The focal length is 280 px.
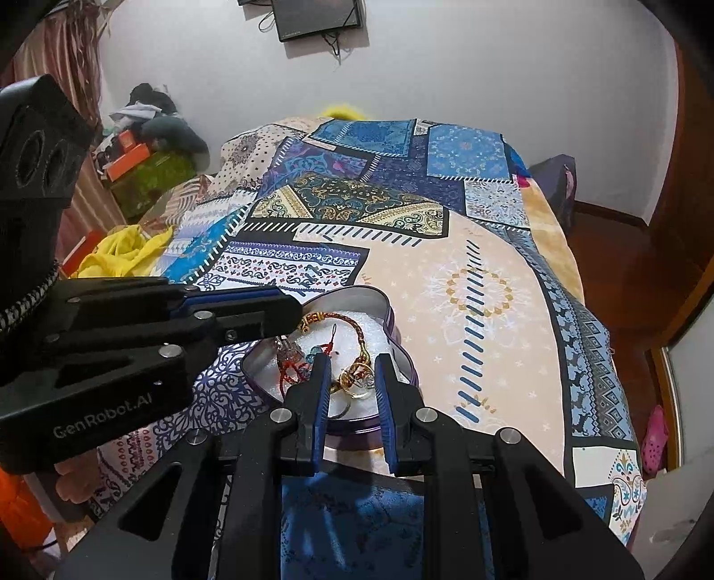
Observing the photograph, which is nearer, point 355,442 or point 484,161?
point 355,442

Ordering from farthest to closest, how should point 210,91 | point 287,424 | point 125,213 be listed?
point 125,213 → point 210,91 → point 287,424

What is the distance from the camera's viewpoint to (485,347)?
0.161m

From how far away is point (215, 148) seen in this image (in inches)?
56.73

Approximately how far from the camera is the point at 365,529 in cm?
9.6

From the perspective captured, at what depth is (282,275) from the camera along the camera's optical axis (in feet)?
0.875

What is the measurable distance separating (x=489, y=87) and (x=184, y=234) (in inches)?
54.70

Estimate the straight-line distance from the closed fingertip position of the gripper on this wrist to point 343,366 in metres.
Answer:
0.026

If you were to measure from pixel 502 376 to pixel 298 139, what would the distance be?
0.630 meters

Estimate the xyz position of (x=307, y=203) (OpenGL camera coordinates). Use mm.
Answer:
(-49, 111, -322)

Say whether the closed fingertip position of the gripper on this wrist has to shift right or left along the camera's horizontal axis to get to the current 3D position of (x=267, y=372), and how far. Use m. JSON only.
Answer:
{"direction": "left", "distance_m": 0.048}

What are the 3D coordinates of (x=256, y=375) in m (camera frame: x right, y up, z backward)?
(-0.052, -0.046, -0.148)

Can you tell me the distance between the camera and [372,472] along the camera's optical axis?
120 mm

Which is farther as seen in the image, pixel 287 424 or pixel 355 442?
pixel 355 442

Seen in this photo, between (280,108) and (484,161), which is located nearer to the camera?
(484,161)

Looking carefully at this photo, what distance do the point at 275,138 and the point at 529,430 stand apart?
0.682 meters

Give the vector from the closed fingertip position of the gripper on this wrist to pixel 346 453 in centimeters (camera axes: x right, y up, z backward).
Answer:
(-0.1, -4.9, -0.3)

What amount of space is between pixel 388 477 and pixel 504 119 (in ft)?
4.941

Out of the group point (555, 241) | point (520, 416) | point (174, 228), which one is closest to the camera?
point (520, 416)

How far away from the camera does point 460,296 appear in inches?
7.78

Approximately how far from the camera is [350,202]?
0.317 meters

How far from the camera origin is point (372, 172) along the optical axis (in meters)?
0.561

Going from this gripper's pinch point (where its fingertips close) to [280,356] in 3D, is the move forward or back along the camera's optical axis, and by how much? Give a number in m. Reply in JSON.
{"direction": "forward", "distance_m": 0.036}

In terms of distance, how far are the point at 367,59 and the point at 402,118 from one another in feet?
1.190

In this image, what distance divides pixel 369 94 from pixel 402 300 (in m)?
1.324

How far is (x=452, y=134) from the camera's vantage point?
1.861ft

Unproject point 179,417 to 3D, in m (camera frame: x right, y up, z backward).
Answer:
(-0.126, -0.092, -0.164)
